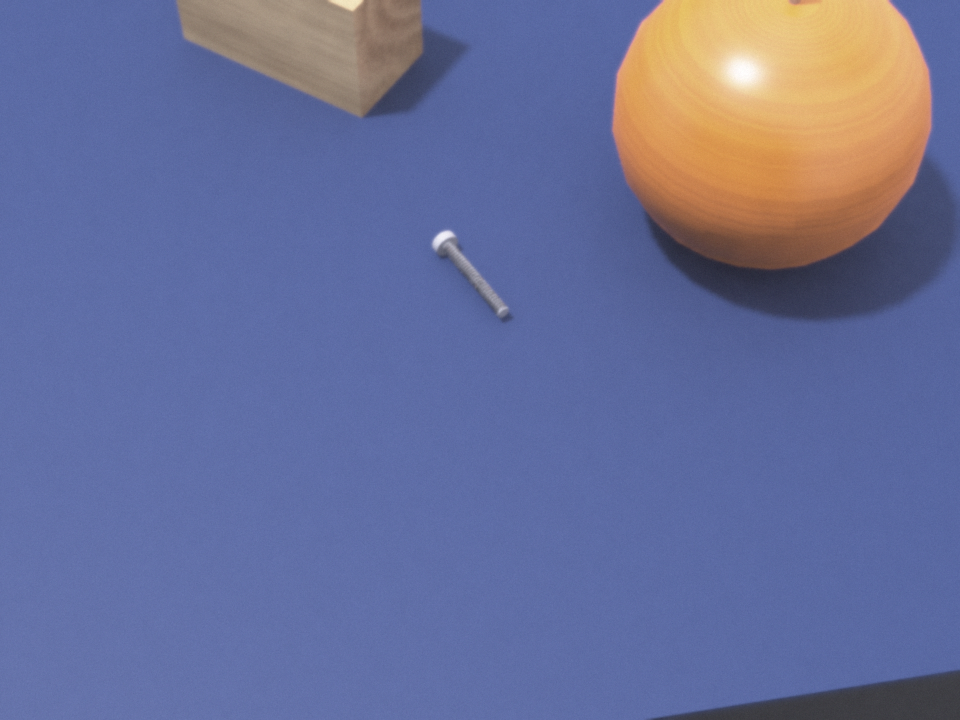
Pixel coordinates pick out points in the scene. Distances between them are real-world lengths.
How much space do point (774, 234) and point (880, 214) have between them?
24mm

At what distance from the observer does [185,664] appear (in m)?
0.274

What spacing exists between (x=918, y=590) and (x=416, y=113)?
0.166 meters

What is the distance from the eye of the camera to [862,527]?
29.2 cm

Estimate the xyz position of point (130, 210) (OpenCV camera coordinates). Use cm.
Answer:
(-8.2, -3.5, 34.1)

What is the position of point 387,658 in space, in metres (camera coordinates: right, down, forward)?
(-0.017, 0.056, 0.275)

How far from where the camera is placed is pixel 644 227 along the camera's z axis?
33.9cm

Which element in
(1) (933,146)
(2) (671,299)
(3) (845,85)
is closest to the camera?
(3) (845,85)

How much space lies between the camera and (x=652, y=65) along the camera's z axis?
0.980 ft

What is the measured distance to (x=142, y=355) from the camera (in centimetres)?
31.6

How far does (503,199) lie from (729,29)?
0.075m

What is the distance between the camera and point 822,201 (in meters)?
0.292

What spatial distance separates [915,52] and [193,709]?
194mm

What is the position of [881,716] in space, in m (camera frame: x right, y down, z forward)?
(0.318, 0.283, 1.151)

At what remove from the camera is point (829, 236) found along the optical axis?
0.300m

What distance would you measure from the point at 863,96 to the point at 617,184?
0.075m

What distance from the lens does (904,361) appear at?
316 millimetres

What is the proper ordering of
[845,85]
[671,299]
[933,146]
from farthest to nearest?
[933,146] > [671,299] > [845,85]

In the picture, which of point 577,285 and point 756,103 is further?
point 577,285

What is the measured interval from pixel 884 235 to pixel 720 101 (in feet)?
0.236

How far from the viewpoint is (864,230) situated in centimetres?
30.5

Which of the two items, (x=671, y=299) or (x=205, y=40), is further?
(x=205, y=40)
